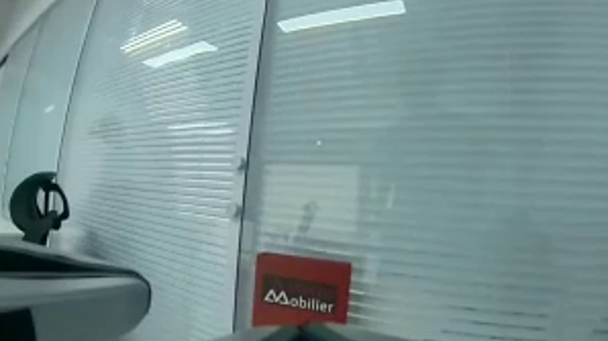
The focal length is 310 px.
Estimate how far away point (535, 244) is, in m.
0.417
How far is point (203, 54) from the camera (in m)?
0.815
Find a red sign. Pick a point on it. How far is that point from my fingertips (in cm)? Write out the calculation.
Where the fingertips would meet: at (282, 318), depth ≈ 10.7 cm
Red sign: at (300, 288), depth ≈ 51.8 cm
Forward = object depth - fingertip depth = 51.8 - 10.7 = 41.1 cm
Right of the fingertips ≈ 0.6 cm
Down from the fingertips ≈ 14.8 cm
Total distance = √(forward² + right² + down²) = √(41.1² + 0.6² + 14.8²) = 43.7 cm
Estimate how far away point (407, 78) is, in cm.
55.0
